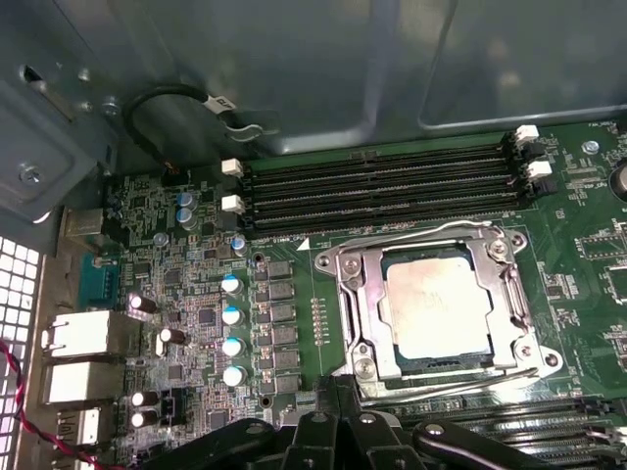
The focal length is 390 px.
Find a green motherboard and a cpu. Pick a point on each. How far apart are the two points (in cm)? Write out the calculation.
Green motherboard: at (588, 245), depth ≈ 18.7 cm
Cpu: at (437, 305), depth ≈ 17.4 cm
Difference in the image plane ≈ 8.3 cm
Depth difference = 18.7 - 17.4 = 1.3 cm
Total distance = sqrt(difference in the image plane^2 + depth difference^2) = sqrt(8.3^2 + 1.3^2) = 8.4 cm
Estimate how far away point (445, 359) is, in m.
0.168
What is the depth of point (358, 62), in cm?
16.0
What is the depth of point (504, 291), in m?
0.176
